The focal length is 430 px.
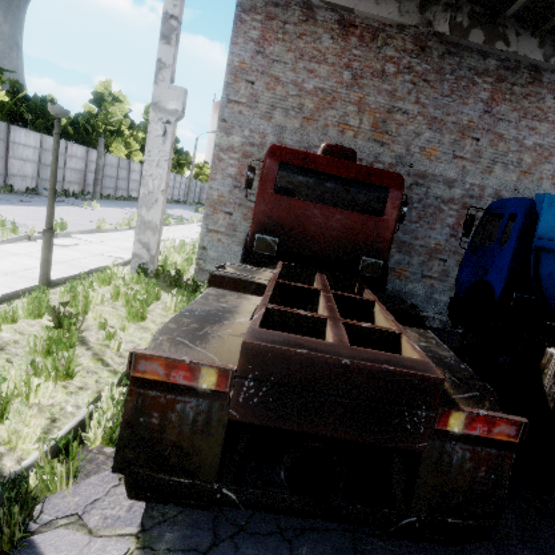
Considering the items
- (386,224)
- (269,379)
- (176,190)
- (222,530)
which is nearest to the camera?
(269,379)

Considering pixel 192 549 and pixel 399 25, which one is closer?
pixel 192 549

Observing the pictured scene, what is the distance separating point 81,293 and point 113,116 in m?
40.3

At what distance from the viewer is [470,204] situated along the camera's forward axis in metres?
12.0

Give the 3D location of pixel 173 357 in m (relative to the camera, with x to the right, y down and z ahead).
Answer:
(-0.66, 0.53, 2.86)

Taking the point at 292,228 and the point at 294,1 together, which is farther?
the point at 294,1

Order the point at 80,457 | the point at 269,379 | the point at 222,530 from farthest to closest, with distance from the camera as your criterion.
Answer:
1. the point at 80,457
2. the point at 222,530
3. the point at 269,379

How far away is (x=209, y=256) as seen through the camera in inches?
499

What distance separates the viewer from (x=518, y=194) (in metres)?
11.8

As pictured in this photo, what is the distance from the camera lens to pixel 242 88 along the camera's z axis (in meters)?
12.0

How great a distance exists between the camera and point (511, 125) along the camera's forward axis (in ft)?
38.0

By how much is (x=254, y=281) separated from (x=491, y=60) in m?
10.1

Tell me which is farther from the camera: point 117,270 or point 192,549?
point 117,270

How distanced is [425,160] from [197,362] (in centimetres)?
1091

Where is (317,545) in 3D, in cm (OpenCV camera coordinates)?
(33, 216, 329)

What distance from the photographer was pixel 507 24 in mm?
10536

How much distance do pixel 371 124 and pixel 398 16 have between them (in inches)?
100.0

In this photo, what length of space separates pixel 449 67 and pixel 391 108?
6.17 feet

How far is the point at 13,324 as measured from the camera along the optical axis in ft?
22.7

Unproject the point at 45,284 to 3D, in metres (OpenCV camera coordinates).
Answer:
(-4.00, 0.15, 8.12)

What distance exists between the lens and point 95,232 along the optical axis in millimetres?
17792

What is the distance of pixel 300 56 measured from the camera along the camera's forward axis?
38.5 feet

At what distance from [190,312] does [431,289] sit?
32.7ft
